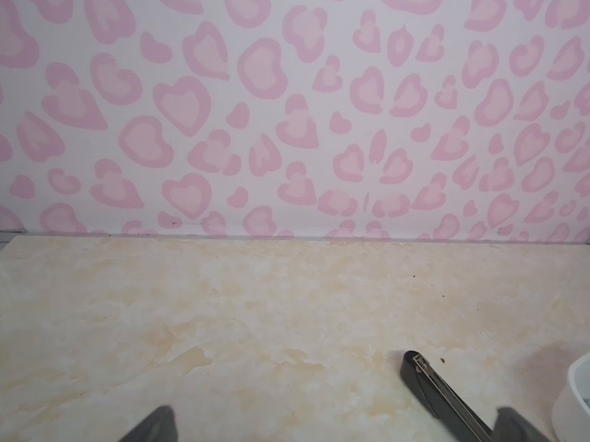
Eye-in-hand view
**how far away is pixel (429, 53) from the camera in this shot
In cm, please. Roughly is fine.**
approximately 48 centimeters

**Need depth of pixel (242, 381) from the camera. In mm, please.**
approximately 341 millimeters

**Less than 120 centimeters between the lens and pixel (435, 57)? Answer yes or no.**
yes

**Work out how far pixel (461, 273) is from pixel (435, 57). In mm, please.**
approximately 332 millimeters

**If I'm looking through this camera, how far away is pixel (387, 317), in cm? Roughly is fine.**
approximately 43 centimeters

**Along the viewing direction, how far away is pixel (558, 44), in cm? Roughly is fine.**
approximately 49 centimeters

